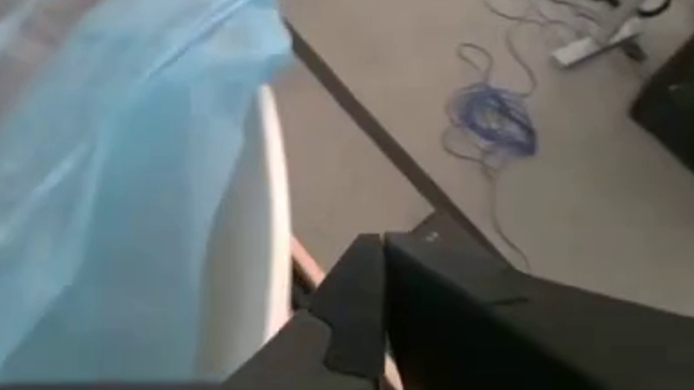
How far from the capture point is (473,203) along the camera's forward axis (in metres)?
1.718

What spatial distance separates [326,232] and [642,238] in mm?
1068

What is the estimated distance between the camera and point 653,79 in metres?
2.189

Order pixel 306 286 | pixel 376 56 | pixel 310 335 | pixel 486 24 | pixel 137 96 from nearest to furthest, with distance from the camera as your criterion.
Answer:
pixel 310 335 → pixel 137 96 → pixel 306 286 → pixel 376 56 → pixel 486 24

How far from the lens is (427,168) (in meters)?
1.738

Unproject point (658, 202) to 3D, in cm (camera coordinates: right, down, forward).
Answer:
(105.9, 2.1, 201.9)

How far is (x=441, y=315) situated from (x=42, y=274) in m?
0.129

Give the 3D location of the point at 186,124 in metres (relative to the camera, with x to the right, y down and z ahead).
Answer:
(-0.048, -0.021, 0.170)

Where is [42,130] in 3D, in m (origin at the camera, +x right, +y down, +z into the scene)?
(-0.087, -0.018, 0.161)

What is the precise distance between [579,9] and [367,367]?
2.928m

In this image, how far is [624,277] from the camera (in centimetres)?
175.7

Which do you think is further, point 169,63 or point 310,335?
point 169,63

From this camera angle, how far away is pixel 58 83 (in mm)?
162

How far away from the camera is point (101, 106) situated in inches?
6.39

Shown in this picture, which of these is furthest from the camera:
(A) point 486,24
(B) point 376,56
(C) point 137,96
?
(A) point 486,24

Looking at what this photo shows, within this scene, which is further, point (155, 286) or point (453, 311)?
point (155, 286)

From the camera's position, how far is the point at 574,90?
7.378ft

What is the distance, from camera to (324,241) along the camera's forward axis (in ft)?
4.828

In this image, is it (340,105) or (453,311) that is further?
(340,105)

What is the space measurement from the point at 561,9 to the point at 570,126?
784mm

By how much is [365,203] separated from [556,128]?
0.882 m

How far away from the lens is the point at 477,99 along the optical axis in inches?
79.11
